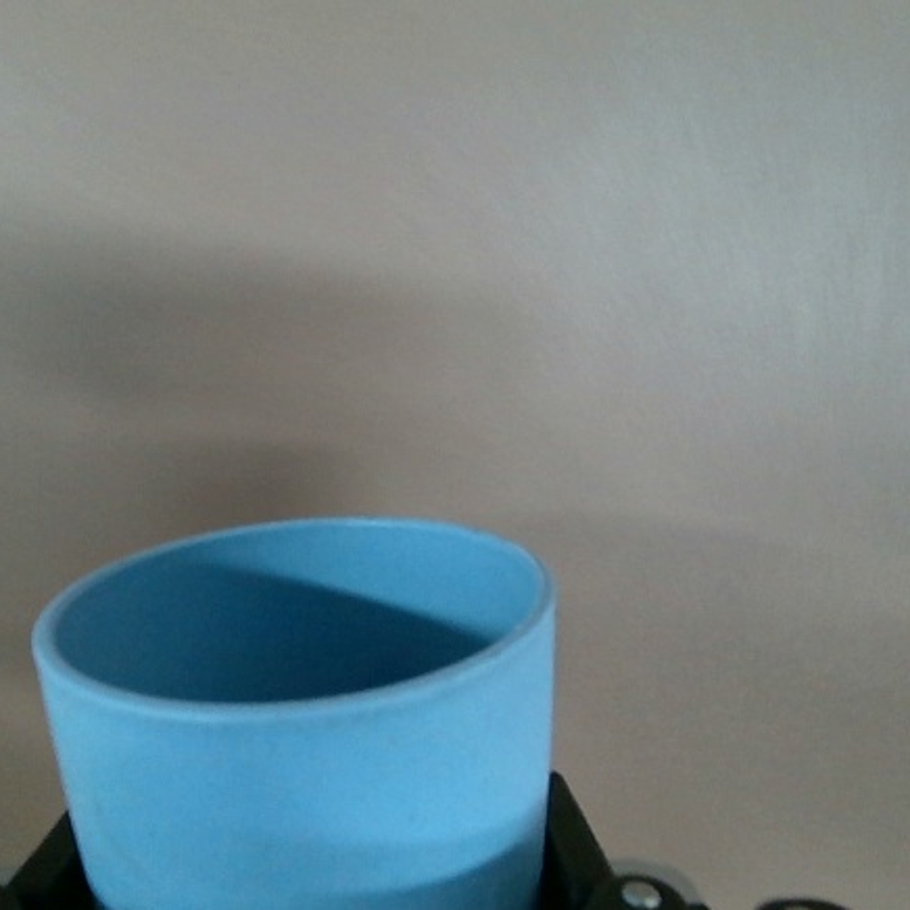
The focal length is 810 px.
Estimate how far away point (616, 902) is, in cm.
10.7
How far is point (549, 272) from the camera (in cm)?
21.4
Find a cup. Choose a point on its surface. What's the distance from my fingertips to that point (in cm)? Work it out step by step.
Where the fingertips would meet: at (329, 798), depth ≈ 16.4 cm
Cup: at (297, 708), depth ≈ 9.2 cm
Forward = object depth − fingertip depth = 9.2 − 16.4 = -7.2 cm
Right of the fingertips ≈ 0.1 cm
Down from the fingertips ≈ -3.6 cm
Straight-line distance = √(forward² + right² + down²) = √((-7.2)² + 0.1² + (-3.6)²) = 8.1 cm
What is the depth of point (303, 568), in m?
0.15
